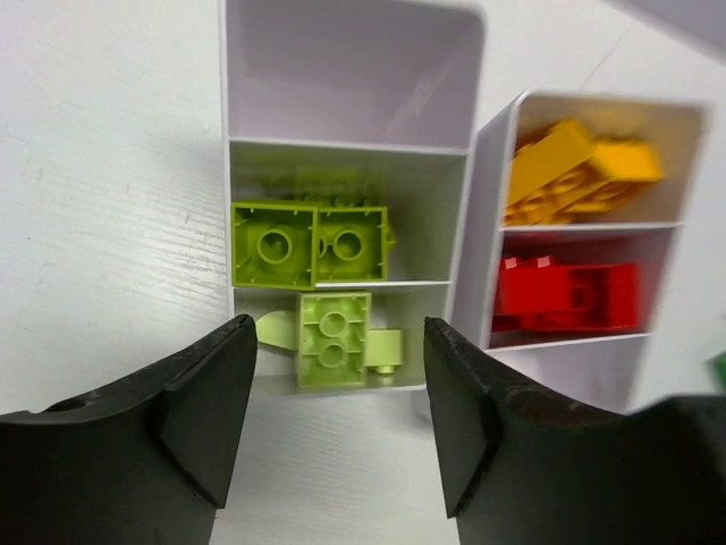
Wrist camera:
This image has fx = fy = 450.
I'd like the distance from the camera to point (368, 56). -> Looks like 18.5 centimetres.
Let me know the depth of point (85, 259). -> 24.3 centimetres.
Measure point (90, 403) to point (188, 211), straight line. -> They're about 20.0 centimetres apart.
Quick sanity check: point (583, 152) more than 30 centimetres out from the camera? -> No.
